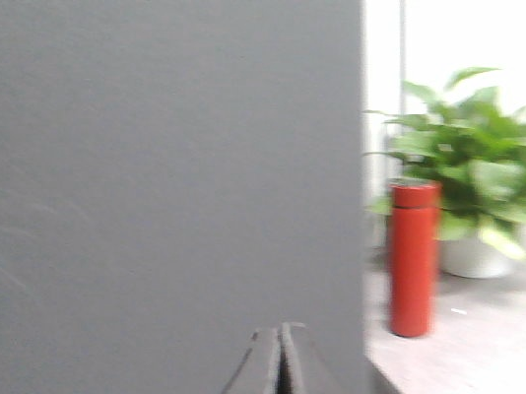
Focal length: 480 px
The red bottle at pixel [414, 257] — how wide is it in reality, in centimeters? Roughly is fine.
7 centimeters
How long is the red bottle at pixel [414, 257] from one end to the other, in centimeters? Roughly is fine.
24 centimeters
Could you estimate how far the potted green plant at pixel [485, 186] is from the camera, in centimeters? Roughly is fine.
80 centimeters
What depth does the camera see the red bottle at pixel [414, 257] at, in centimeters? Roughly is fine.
71 centimeters
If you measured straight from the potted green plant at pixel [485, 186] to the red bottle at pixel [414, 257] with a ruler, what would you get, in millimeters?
200 millimeters
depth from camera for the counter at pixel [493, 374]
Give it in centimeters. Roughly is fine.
65 centimeters
